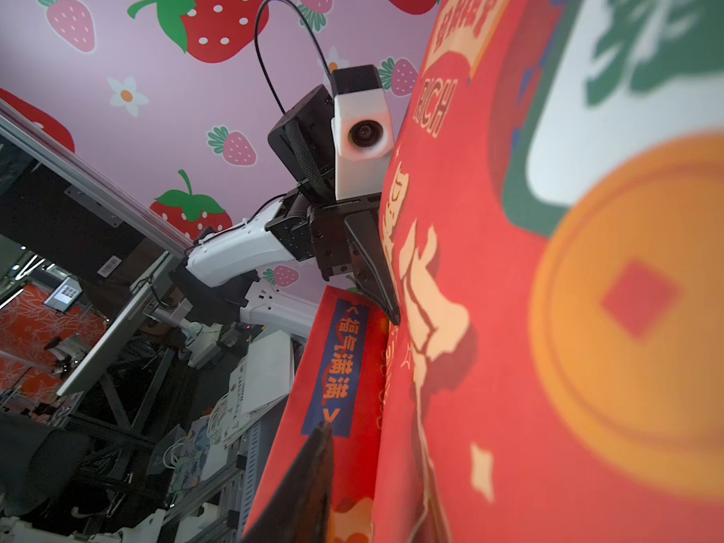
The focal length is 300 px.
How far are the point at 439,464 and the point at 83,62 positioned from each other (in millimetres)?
800

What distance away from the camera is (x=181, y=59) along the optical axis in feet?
1.90

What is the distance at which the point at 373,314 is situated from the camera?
221mm

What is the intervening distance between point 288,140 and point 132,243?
73.7 centimetres

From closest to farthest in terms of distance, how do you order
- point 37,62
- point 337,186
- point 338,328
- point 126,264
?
point 338,328 → point 337,186 → point 37,62 → point 126,264

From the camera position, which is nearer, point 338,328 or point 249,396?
point 338,328

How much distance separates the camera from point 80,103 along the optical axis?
59.0cm

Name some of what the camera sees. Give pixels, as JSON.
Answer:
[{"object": "panel", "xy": [564, 376]}]

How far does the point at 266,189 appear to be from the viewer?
71.4 centimetres

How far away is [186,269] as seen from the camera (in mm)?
448

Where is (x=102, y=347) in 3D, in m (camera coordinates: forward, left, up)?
(0.755, 0.601, -0.164)

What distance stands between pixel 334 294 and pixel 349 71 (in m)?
0.14

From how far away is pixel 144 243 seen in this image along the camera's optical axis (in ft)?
2.70

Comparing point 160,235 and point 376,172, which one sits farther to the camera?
point 160,235

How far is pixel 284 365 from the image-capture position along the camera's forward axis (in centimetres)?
86.1

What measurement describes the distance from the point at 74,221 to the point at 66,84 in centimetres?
28.5

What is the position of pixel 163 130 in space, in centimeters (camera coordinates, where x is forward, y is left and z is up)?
(62.8, 39.3, 26.3)

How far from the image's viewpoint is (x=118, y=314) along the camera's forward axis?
80.7 centimetres
